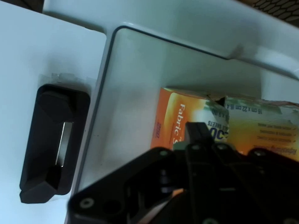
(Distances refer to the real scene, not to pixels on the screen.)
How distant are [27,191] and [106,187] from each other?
201 mm

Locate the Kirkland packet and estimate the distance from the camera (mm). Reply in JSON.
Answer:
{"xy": [263, 134], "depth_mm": 225}

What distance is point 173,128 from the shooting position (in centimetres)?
25.0

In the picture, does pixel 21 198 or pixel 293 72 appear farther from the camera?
pixel 293 72

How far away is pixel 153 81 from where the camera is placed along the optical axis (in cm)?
32.1

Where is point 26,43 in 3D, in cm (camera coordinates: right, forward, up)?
(-14.1, 26.4, 7.9)

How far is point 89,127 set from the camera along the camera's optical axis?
309mm

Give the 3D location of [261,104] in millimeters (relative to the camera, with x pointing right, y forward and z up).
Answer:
(115, 232, 7)

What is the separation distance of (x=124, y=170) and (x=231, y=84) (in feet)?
0.966

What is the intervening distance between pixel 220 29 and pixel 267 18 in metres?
0.080

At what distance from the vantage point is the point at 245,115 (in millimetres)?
222

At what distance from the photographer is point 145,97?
322mm

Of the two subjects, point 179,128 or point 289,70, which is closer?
point 179,128

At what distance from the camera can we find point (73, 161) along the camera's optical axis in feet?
0.947

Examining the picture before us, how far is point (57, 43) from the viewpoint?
272mm

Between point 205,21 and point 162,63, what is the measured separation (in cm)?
8.6

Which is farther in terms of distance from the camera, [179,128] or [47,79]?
[47,79]

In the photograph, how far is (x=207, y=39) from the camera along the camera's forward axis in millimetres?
331
